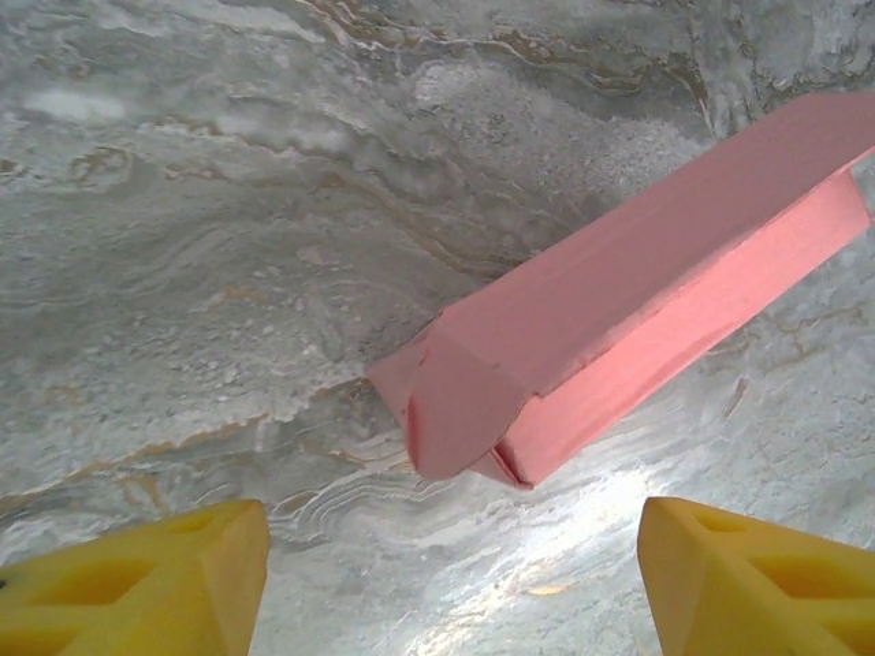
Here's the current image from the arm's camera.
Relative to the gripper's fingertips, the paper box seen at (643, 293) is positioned 4.2 centimetres to the right, 2.8 centimetres up and 4.0 centimetres forward.
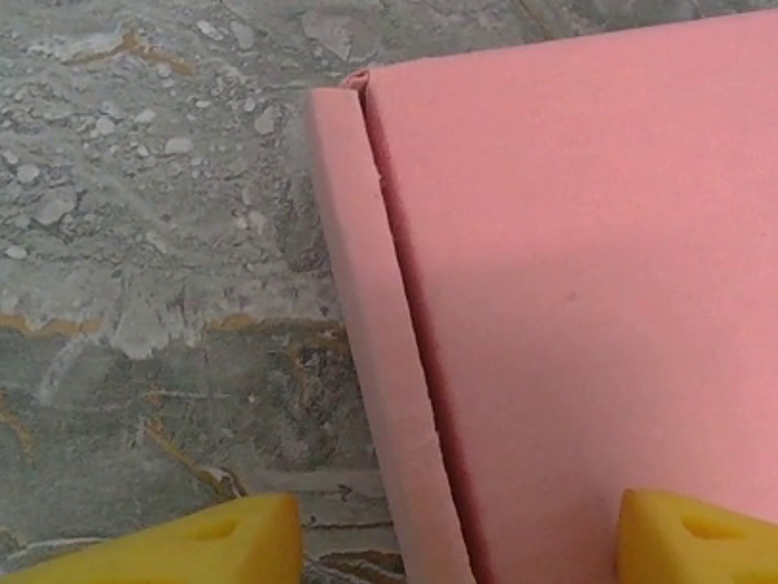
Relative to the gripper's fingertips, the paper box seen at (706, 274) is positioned 3.5 centimetres to the right, 2.3 centimetres up and 2.6 centimetres forward.
